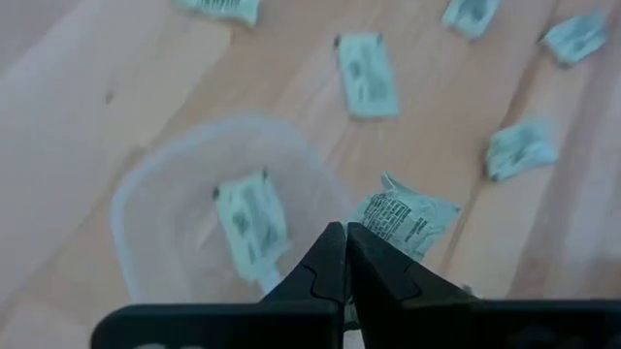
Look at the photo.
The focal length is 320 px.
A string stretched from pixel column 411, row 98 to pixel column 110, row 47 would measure 19.7 centimeters.
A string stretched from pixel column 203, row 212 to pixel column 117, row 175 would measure 5.2 centimeters.
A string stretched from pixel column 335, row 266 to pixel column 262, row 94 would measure 15.2 centimeters.
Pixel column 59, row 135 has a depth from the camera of 17.7 centimeters.
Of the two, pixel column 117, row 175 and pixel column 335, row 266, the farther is pixel column 117, row 175.
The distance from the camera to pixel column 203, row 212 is 17.9 centimeters.
